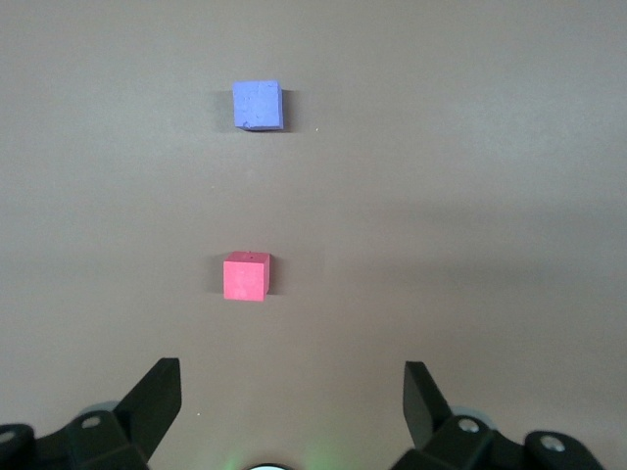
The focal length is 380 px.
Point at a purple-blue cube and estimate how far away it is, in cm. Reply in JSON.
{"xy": [259, 106], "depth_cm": 51.2}
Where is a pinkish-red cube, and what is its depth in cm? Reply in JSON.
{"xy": [244, 277], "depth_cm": 56.0}
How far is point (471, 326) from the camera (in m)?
0.63
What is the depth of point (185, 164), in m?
0.58
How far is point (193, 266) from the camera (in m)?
0.62
